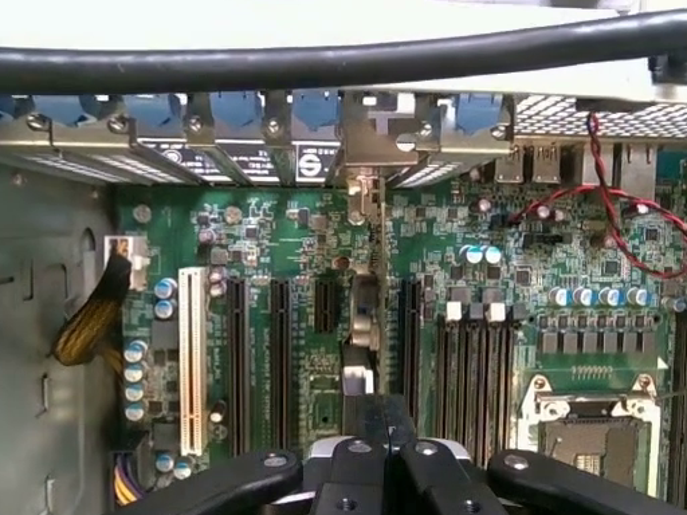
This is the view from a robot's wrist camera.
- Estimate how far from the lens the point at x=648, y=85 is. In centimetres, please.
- 10.7 centimetres
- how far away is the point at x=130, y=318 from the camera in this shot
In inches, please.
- 9.8 inches
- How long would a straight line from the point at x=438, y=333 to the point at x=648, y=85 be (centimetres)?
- 16.8 centimetres
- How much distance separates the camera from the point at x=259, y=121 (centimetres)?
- 13.7 centimetres
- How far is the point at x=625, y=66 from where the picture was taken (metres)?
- 0.105 metres
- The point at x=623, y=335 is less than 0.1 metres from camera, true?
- No
